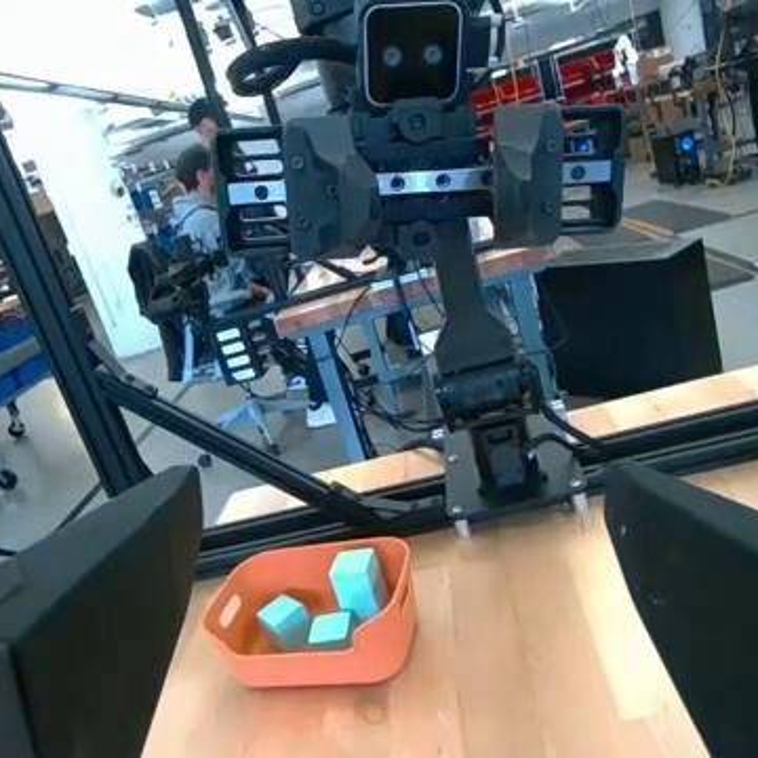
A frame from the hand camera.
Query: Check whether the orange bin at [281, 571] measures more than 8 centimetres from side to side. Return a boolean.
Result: true
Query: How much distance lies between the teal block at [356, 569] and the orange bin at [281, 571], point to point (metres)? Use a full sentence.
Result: The estimated distance from the orange bin at [281, 571] to the teal block at [356, 569] is 0.087 metres.
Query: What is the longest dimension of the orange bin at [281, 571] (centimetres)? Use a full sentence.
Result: The estimate for the length of the orange bin at [281, 571] is 15.9 centimetres.
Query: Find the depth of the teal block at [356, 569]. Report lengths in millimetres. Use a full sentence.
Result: The range from the camera to the teal block at [356, 569] is 499 millimetres.
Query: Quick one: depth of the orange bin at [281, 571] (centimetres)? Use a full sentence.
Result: In this image, the depth of the orange bin at [281, 571] is roughly 55.8 centimetres.
